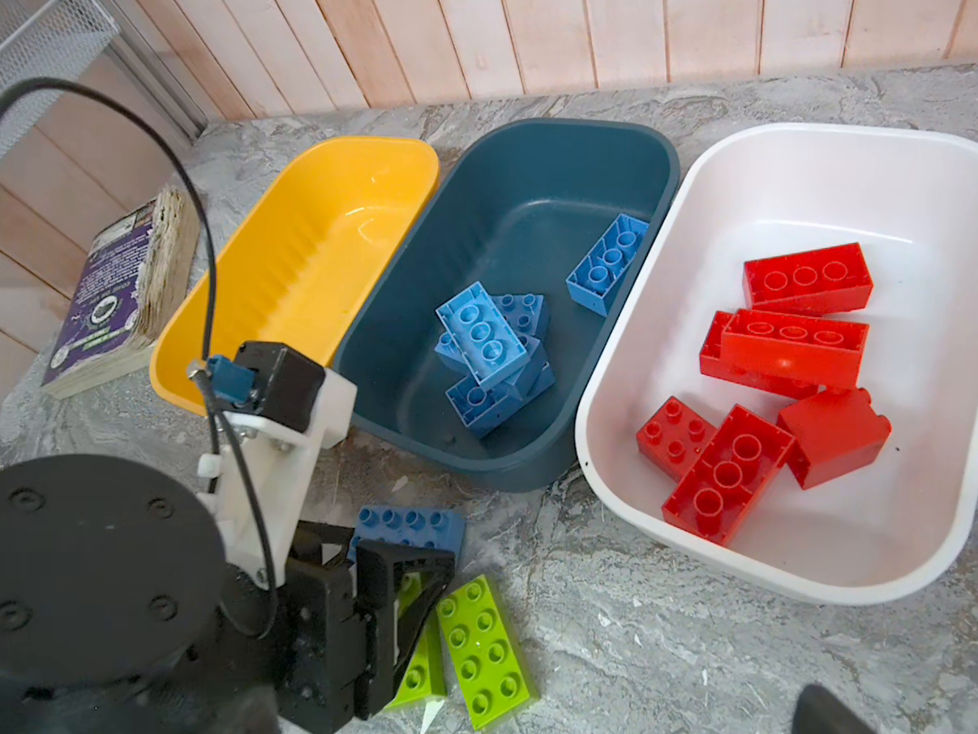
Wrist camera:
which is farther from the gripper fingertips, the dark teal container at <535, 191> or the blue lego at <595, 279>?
the dark teal container
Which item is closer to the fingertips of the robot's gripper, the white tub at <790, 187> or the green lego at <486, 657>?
the green lego
